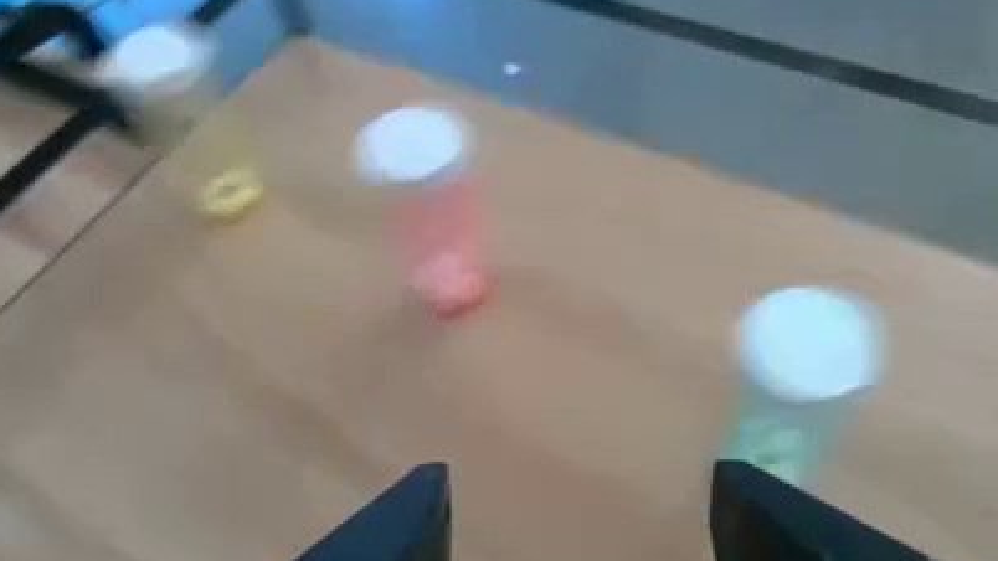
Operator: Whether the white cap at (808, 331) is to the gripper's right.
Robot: yes
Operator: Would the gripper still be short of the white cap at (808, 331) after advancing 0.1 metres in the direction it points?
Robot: no
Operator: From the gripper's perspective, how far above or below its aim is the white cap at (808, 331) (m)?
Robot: 0.004 metres up
